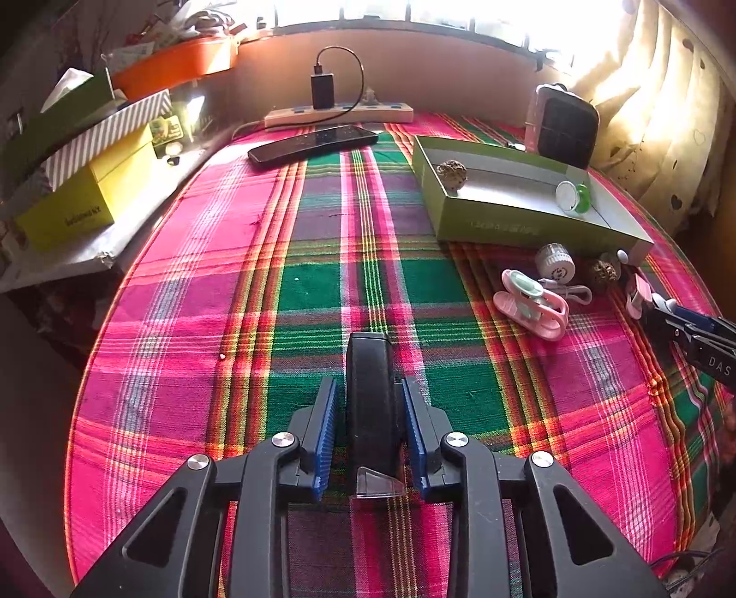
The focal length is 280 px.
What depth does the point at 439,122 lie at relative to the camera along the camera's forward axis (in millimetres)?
437

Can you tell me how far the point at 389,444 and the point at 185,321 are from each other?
0.450 ft

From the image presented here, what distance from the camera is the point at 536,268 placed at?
17.9 cm

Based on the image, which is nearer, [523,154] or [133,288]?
[133,288]

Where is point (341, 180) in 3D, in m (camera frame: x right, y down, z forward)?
(-0.025, -0.114, 0.255)

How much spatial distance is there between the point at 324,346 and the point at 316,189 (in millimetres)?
163

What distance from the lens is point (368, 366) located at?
106mm

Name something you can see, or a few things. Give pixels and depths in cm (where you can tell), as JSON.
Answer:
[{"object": "orange tray", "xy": [179, 64]}, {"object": "black phone", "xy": [313, 144], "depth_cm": 30.1}, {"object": "power strip", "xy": [338, 113], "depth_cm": 39.4}]

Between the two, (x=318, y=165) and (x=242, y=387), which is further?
(x=318, y=165)

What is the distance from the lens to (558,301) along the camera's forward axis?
0.135 m

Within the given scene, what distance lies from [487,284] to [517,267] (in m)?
0.034

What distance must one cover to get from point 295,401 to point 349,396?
3.5cm

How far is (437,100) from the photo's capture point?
49.6 centimetres

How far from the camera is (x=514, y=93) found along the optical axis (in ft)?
1.503

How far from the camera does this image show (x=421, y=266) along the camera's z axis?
0.177m

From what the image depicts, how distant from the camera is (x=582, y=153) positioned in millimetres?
290

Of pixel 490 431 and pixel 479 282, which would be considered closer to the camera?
pixel 490 431

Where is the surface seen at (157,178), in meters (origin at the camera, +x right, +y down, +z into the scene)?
(-0.313, -0.185, 0.311)
